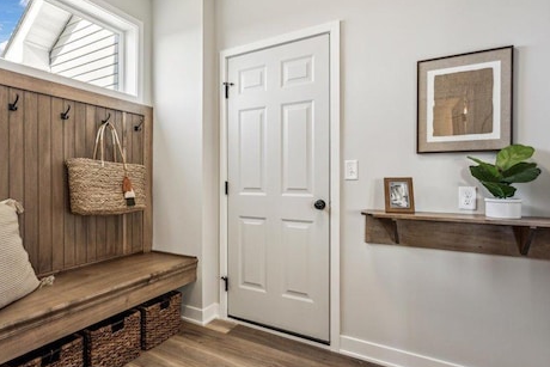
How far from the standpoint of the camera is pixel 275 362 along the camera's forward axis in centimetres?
205

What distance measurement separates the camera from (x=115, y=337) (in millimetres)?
1878

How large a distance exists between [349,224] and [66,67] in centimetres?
224

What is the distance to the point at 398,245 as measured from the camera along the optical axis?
79.9 inches

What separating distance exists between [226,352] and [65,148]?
169cm

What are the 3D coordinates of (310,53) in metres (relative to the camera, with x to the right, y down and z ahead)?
(0.23, -0.89, 2.25)

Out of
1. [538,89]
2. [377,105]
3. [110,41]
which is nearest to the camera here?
[538,89]

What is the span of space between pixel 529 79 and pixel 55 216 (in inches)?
109

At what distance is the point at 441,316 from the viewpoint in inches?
76.4

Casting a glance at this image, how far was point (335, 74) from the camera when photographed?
216 cm

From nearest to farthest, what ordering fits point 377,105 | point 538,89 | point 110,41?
point 538,89 < point 377,105 < point 110,41

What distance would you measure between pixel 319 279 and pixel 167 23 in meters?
2.32

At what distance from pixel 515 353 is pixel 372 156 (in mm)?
1216

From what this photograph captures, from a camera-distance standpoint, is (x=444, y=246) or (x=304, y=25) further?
(x=304, y=25)

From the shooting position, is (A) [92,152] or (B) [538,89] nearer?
(B) [538,89]

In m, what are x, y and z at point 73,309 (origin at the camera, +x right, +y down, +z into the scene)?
(-1.03, 0.64, 1.61)

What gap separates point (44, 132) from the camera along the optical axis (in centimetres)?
192

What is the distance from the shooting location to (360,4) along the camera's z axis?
82.7 inches

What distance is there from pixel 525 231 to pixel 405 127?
2.50 ft

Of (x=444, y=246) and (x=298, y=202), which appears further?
(x=298, y=202)

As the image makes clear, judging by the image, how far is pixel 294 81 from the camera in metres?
2.31

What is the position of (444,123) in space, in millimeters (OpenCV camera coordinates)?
(915, -331, 1903)

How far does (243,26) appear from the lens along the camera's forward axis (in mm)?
2487
